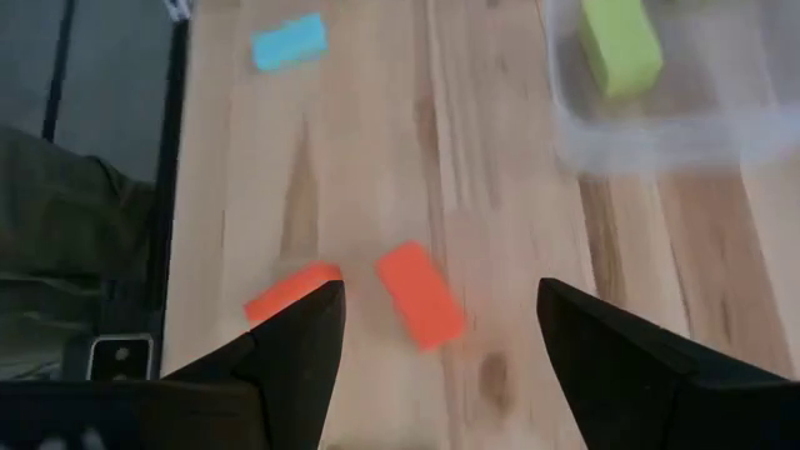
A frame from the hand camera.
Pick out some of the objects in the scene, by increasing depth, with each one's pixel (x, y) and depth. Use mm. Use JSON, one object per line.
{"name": "green block", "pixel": [620, 43], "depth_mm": 235}
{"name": "red block", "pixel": [431, 315], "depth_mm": 237}
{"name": "clear plastic container", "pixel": [726, 91], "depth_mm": 246}
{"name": "blue block", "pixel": [301, 39], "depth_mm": 340}

